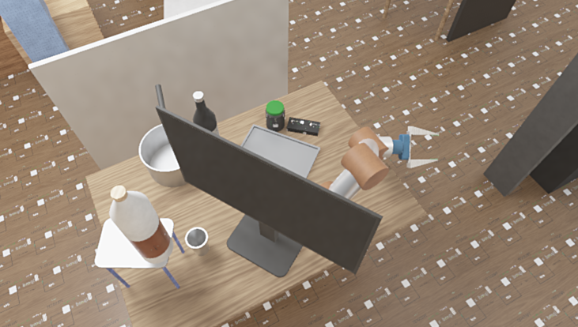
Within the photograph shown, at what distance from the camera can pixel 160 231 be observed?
3.262 feet

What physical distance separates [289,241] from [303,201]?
1.311ft

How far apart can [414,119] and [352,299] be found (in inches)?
43.18

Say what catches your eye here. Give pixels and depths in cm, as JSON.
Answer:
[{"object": "box", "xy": [303, 126], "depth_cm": 157.5}, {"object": "bottle", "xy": [140, 224], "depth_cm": 89.5}, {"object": "monitor", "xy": [270, 202], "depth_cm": 108.5}, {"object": "jar", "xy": [275, 115], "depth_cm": 150.4}]

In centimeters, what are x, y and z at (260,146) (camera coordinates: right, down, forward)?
(-10.5, -6.3, 154.9)

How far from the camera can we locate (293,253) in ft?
4.346

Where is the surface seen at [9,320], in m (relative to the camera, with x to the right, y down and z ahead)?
(-1.221, 0.687, 1.799)

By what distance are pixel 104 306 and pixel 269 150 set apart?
3.452ft

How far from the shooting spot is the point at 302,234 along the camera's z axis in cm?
113.8

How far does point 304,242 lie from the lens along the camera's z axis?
1.174m

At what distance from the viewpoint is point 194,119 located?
1.364 m

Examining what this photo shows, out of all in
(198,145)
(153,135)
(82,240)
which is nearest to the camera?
(198,145)

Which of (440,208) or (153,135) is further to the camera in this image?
(440,208)

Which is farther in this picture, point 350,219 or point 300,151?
point 300,151

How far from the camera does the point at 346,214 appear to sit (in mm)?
918

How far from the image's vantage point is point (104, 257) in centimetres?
108.8

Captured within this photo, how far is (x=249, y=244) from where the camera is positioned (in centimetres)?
133.9

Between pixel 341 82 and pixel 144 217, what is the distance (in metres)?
1.880
